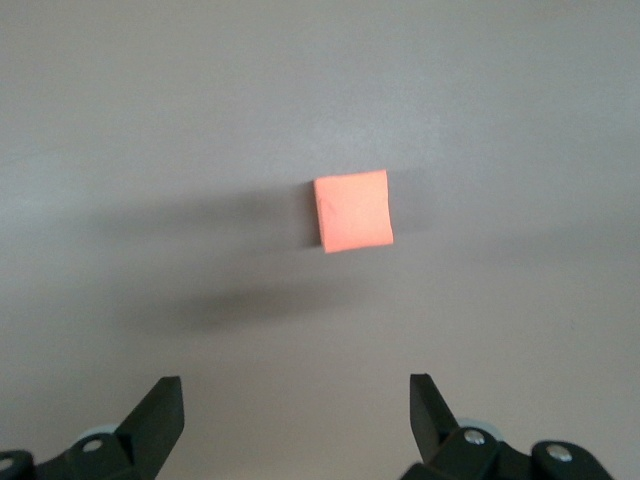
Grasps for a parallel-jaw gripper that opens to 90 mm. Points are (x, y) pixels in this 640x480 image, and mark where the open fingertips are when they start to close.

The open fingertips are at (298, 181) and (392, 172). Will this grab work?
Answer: Yes

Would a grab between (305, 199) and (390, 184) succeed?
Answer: Yes

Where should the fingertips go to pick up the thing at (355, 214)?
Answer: [[305, 215], [393, 204]]

